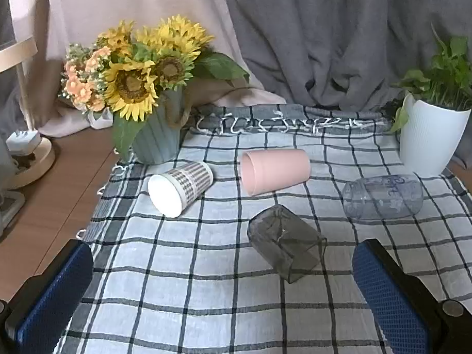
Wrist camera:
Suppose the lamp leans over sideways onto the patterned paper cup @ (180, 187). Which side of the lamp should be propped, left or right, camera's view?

Right

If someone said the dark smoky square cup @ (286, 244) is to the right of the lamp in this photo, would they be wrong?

No

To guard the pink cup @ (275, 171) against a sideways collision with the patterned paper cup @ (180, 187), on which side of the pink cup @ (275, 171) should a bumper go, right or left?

Left

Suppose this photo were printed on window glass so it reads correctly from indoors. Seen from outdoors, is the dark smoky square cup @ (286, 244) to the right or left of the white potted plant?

Right

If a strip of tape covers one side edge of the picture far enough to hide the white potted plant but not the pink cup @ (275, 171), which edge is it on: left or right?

Right

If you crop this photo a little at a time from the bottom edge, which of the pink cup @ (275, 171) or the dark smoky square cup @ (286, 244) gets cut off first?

The dark smoky square cup

